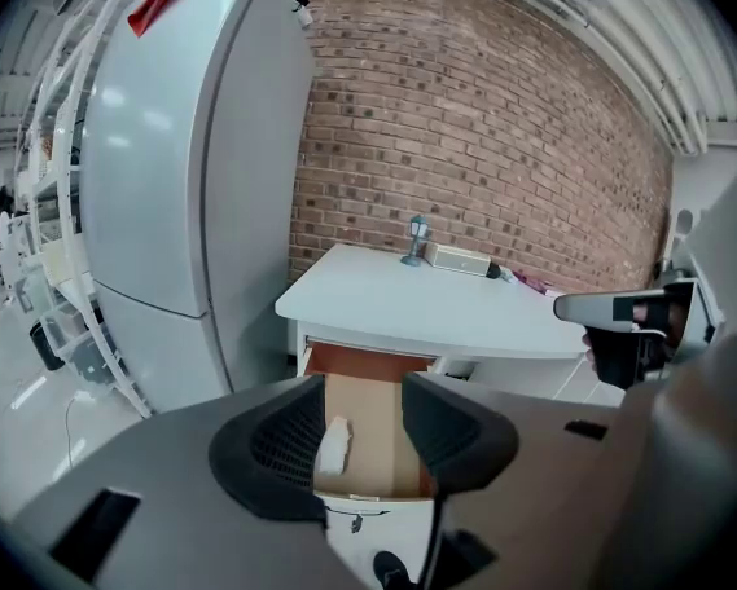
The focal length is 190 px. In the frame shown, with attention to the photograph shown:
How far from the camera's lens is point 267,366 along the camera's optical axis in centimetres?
72.6

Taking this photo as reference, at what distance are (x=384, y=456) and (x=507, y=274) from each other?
0.83 metres

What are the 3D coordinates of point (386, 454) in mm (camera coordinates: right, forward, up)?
(40, 358, -345)

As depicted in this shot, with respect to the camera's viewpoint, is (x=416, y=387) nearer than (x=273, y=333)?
Yes

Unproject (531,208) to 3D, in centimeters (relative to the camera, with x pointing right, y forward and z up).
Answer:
(81.4, 75.6, 41.4)

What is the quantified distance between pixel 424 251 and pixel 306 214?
54.7 centimetres

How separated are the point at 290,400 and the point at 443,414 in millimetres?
58

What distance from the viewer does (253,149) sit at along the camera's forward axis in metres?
0.35

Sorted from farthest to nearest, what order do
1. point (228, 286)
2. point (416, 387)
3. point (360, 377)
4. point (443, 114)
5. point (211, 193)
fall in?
point (443, 114)
point (360, 377)
point (228, 286)
point (211, 193)
point (416, 387)

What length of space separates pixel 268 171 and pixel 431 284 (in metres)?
0.57

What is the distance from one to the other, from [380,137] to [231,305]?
804 millimetres

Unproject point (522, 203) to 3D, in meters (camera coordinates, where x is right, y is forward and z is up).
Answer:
(0.750, 0.749, 0.430)

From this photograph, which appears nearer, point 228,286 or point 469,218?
point 228,286

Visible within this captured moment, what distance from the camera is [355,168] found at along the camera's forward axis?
0.70m

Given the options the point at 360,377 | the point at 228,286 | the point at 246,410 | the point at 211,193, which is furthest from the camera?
the point at 360,377

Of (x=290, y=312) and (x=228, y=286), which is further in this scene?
(x=228, y=286)

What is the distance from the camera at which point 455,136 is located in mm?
640

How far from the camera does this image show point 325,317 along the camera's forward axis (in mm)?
306

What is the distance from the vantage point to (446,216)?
788mm

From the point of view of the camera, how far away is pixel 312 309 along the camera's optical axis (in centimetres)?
31.9

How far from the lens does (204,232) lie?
282 millimetres

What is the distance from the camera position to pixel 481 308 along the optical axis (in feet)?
1.48

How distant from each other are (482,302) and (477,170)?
0.62 meters
